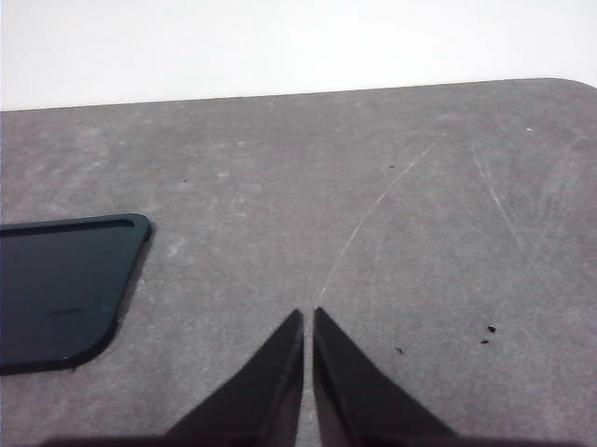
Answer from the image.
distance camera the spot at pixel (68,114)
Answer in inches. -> 25.4 inches
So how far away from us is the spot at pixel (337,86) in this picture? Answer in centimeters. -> 68.0 centimeters
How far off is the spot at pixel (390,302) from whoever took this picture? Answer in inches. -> 11.4 inches
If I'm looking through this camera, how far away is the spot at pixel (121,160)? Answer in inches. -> 19.6 inches
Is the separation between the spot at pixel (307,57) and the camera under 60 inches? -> Yes
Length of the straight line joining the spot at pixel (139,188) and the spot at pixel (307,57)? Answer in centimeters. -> 35.2 centimeters
